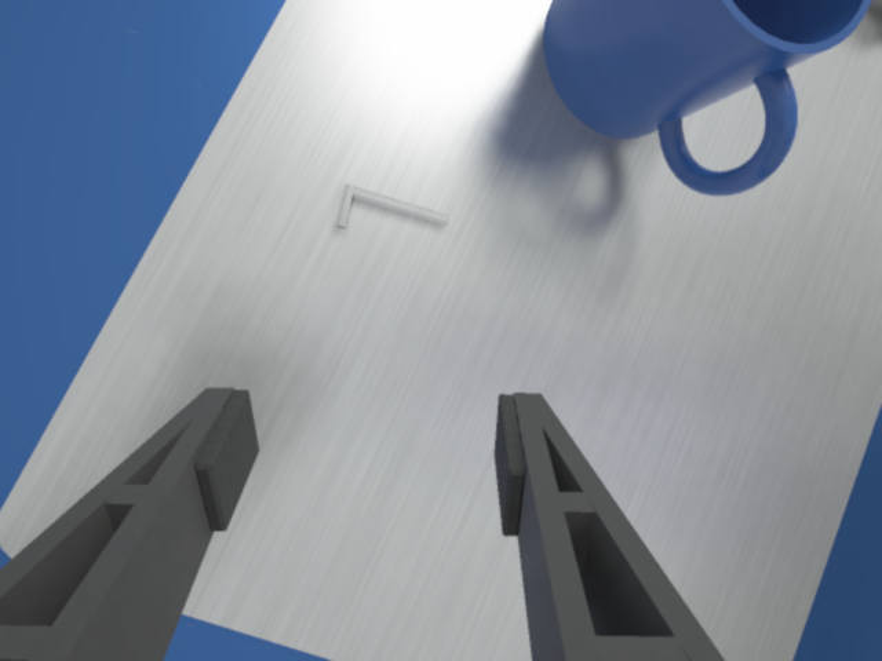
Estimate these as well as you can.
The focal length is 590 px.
How far the fingers are from the hex key at <386, 203>?
roughly 15.0 cm
Before grasping the mug at <689, 69>, should you move the gripper right?
yes
Teleop check: in the wrist view, should I jog up or down to line up with the mug at <689, 69>, and how far?
up by 3.6 cm
Is point <703, 450> left or right of the gripper, and by how much?
right by 13.6 cm
Must the jaws be moved left so they line up with point <703, 201>?
no
Looking at the gripper, is point <761, 474> off to its left or its right?
right
How much should the hand move up or down, in its own frame, to line up with point <761, 474>?
down by 15.1 cm
